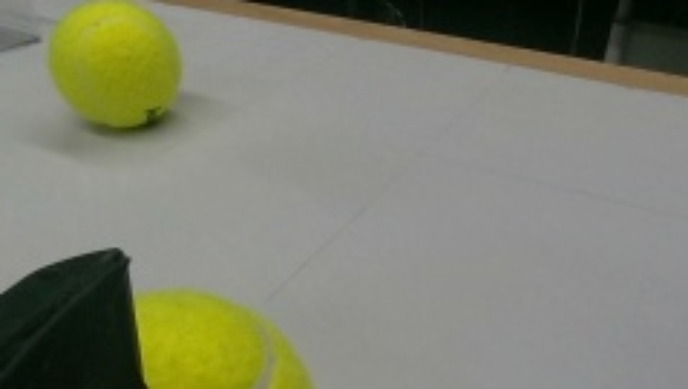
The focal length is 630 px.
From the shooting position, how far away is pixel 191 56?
0.456 m

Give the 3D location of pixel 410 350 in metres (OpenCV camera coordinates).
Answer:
(0.022, 0.052, 0.204)

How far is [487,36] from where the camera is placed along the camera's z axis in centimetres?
177.7

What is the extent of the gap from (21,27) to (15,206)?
0.242 meters

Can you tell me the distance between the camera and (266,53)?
0.462 m

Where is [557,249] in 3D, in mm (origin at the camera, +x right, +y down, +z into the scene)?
(87, 22, 249)

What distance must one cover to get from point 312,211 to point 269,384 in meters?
0.158

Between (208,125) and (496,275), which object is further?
(208,125)

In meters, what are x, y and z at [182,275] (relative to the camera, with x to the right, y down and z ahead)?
(-0.061, 0.031, 0.243)

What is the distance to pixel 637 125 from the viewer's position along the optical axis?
346mm

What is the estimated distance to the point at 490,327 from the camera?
0.697ft

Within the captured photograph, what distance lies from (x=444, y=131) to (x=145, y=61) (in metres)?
0.158

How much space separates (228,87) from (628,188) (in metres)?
0.246

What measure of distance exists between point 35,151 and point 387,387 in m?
0.240

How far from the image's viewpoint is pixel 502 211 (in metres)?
0.274

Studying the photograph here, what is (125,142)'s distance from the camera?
34.4 centimetres

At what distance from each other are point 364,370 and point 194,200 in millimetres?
131

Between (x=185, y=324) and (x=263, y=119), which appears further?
(x=263, y=119)

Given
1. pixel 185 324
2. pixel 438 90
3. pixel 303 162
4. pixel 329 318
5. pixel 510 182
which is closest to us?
pixel 185 324

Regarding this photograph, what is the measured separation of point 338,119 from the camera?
36.1cm

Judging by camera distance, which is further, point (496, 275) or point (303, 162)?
point (303, 162)

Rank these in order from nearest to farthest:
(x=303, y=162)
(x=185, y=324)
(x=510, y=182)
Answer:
(x=185, y=324) → (x=510, y=182) → (x=303, y=162)

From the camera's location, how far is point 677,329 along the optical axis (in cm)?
20.7
